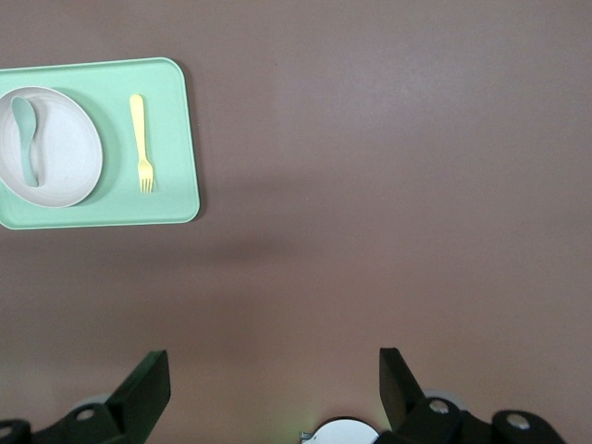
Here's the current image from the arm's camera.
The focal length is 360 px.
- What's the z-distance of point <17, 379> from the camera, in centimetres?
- Estimated at 74 cm.
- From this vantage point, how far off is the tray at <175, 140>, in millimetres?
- 586 mm from the camera.
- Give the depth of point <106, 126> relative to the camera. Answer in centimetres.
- Point <106, 126> sits about 59 cm away.
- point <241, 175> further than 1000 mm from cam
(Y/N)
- N
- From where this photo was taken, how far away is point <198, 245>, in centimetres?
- Its depth is about 63 cm.
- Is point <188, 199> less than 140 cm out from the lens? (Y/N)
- Y
